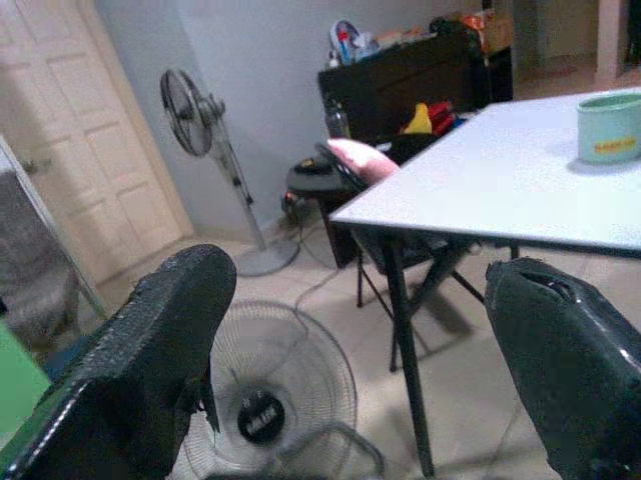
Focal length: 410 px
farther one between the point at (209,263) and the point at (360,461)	the point at (360,461)
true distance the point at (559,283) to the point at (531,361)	1.7 centimeters
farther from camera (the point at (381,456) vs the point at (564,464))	the point at (381,456)
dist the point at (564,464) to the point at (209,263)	7.7 centimeters
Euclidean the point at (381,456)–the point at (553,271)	100.9 centimeters
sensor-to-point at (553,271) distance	8.0 centimeters
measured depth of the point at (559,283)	7.6 centimeters
